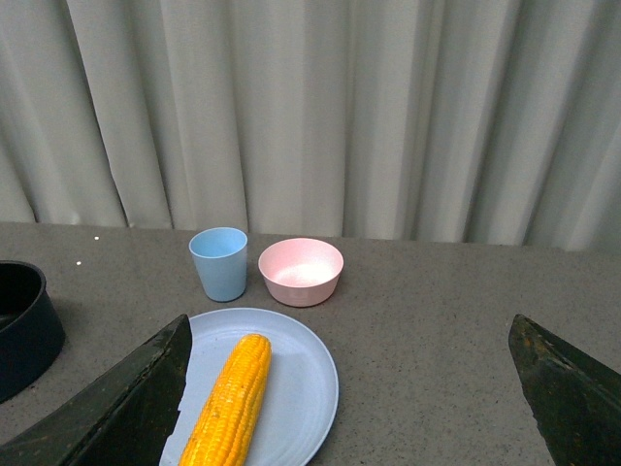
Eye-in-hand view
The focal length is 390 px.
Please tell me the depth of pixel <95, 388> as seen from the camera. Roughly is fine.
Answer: 7 centimetres.
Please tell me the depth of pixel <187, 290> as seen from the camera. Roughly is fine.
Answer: 56 centimetres.
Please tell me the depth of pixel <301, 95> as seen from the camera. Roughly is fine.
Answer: 56 centimetres.
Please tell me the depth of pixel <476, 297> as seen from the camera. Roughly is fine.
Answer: 55 centimetres.
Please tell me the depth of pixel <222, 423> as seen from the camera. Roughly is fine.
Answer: 32 centimetres.
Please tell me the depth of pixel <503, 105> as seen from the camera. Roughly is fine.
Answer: 60 centimetres.
